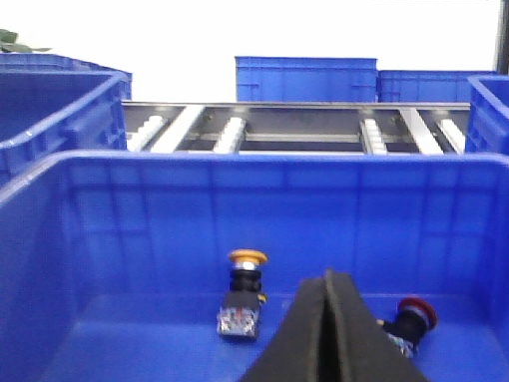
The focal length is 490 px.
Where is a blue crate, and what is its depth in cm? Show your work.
Location: (293, 80)
Edges: (237, 79), (375, 79)
Apparent size = 375 - 237 = 138 px
True size ≈ 31.2 cm
Depth = focal length * true size / apparent size = 490 * 31.2 / 138 = 110.8 cm
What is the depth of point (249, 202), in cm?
44.0
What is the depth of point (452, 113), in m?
0.91
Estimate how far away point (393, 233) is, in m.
0.45
